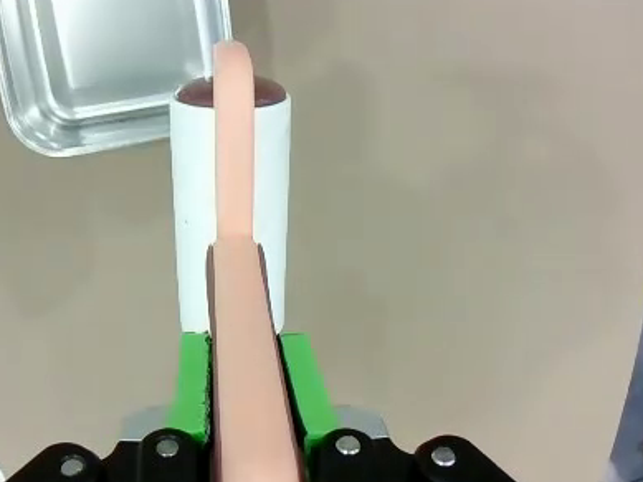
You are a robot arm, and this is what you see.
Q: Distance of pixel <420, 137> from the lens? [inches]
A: 15.8 inches
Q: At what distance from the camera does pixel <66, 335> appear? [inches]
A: 15.7 inches
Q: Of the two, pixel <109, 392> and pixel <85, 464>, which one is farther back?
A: Pixel <109, 392>
